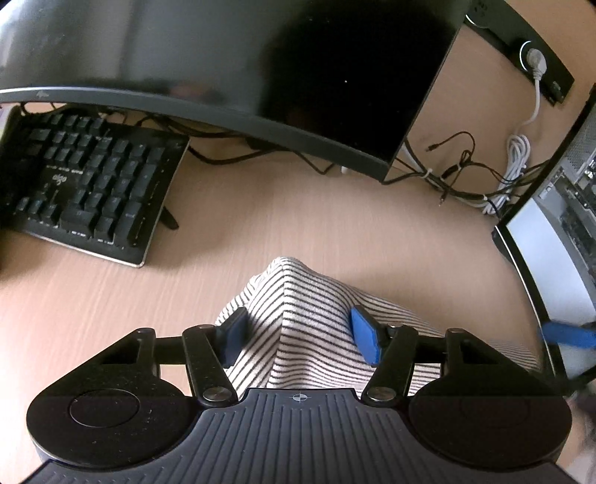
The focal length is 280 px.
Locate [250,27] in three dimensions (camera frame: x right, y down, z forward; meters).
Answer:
(-0.033, -0.154, 0.152)

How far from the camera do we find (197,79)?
0.18 m

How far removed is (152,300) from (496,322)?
0.39 m

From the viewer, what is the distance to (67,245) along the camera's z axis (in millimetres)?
169

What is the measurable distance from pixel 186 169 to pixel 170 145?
0.06m

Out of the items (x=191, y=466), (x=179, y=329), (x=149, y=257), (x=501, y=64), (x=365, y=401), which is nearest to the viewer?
(x=191, y=466)

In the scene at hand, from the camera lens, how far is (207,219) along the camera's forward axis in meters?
0.25

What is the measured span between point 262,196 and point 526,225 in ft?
1.50

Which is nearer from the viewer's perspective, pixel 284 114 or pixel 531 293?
pixel 284 114

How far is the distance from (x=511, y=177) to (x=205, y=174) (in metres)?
0.53

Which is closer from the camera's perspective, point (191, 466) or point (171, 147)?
point (191, 466)

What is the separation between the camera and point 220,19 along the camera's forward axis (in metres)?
0.15

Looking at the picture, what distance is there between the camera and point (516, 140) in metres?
0.36

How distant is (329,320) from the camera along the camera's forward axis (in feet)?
0.44

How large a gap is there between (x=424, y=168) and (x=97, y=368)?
0.45 metres

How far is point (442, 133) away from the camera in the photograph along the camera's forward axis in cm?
38.6

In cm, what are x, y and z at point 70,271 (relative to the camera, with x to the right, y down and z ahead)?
(-18.1, 2.1, 16.8)

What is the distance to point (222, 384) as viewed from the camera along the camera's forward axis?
0.07m

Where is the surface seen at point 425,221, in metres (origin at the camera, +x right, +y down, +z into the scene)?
(0.188, -0.036, 0.379)

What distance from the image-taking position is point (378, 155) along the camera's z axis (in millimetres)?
216

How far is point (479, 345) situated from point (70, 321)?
23.7cm

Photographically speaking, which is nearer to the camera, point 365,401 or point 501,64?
point 365,401

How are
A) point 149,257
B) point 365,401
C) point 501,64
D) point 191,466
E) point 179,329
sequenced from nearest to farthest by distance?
point 191,466 → point 365,401 → point 179,329 → point 149,257 → point 501,64
